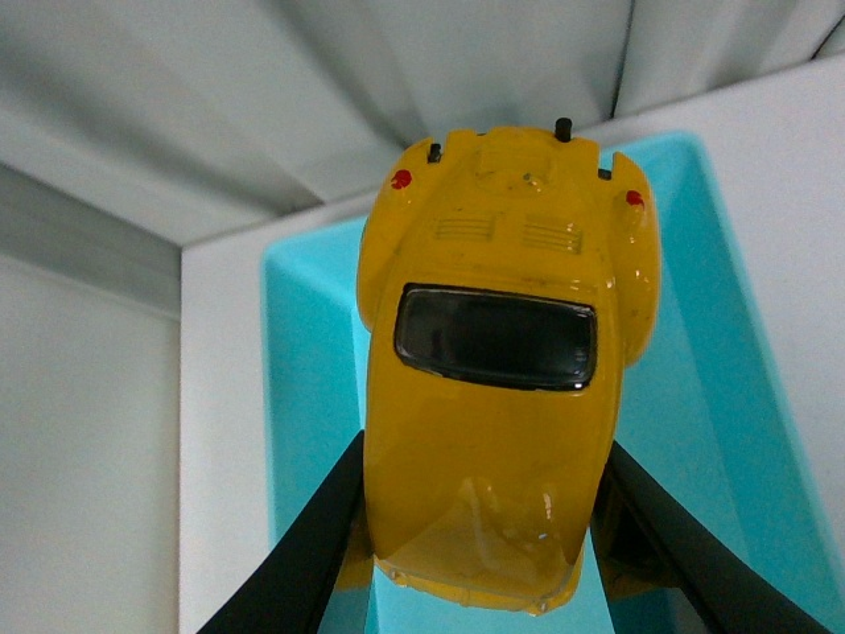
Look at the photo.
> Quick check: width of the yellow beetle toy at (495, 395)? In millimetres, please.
A gripper closing on the yellow beetle toy at (495, 395) needs an opening of about 36 mm.
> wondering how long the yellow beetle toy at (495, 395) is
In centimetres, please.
Lengthwise, the yellow beetle toy at (495, 395) comes in at around 7.8 cm.
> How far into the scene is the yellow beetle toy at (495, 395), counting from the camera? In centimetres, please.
Relative to the camera, the yellow beetle toy at (495, 395) sits at a depth of 7.1 cm.
